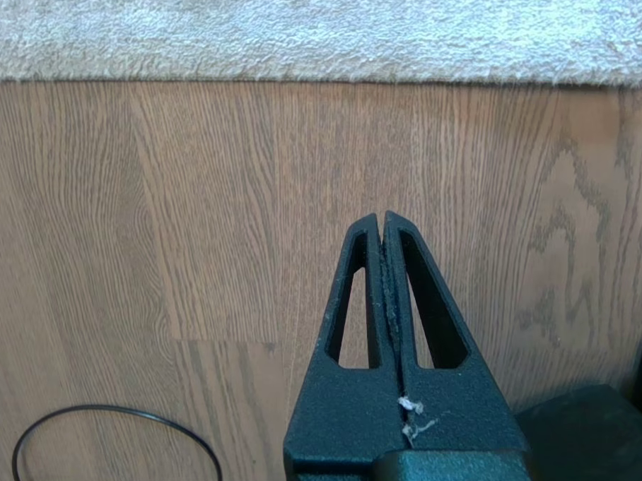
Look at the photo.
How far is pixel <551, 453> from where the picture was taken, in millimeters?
about 408 mm
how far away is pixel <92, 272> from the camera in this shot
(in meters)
about 0.506 m
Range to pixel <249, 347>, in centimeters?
about 52.9 cm
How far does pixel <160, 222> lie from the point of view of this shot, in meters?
about 0.474 m
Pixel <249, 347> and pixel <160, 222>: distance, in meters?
about 0.172 m
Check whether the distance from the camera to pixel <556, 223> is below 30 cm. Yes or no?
no
